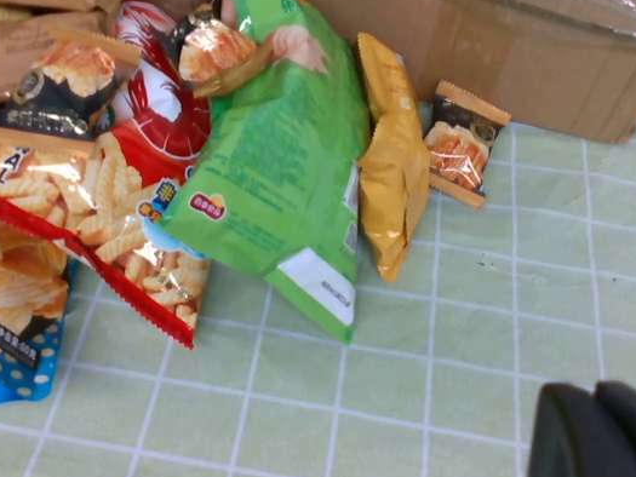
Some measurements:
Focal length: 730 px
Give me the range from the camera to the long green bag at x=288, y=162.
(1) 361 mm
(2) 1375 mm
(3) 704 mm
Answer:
1
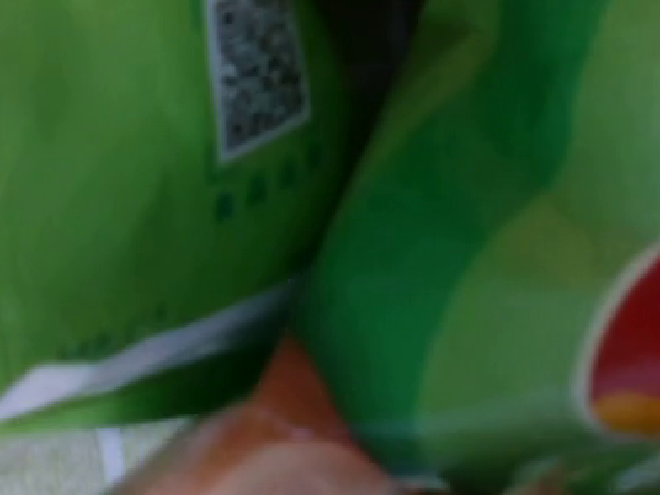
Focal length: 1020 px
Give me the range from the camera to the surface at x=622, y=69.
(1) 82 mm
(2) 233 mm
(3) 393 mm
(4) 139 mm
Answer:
1
